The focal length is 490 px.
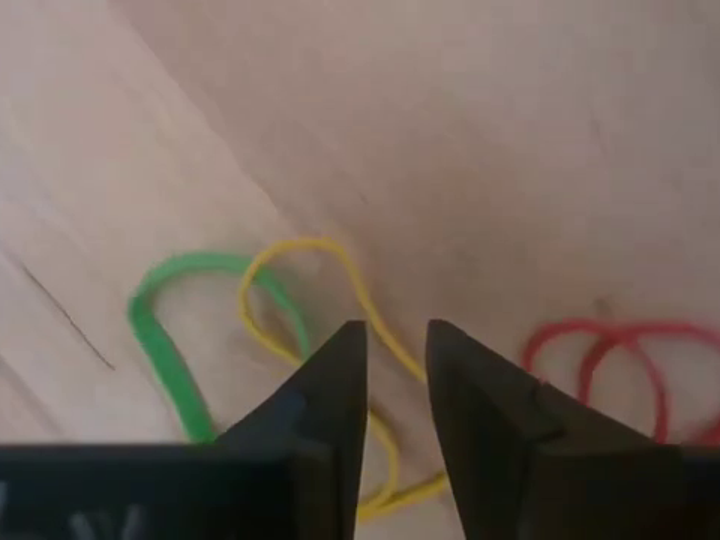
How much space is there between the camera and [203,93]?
0.114m

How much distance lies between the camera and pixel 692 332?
0.111 meters

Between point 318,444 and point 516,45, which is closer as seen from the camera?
point 318,444

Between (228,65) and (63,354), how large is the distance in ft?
0.298

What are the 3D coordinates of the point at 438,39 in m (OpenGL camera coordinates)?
(0.017, 0.050, -0.105)

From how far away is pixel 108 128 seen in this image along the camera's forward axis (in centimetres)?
11.8

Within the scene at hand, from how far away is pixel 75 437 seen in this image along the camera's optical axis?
13.8 cm

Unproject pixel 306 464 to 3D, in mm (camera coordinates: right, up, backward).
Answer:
(-4, -15, -38)

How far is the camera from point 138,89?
0.115 metres

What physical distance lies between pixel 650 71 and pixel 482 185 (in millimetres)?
40

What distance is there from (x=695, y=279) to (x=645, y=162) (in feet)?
0.093

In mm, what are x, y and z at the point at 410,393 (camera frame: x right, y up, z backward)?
(12, -31, -123)

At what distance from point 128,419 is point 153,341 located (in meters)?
0.026

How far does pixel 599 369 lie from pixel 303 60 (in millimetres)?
99

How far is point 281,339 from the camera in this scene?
0.124m

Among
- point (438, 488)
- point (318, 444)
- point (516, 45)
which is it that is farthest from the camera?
point (438, 488)

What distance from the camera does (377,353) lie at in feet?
0.399

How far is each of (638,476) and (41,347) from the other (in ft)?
0.478

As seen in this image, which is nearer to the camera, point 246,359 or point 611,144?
point 611,144

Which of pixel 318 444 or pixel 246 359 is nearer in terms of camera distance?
pixel 318 444

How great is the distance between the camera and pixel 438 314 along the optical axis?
0.386 feet

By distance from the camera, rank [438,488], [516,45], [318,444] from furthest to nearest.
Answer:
[438,488] → [516,45] → [318,444]

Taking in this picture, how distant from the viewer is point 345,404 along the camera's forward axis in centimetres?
6.8
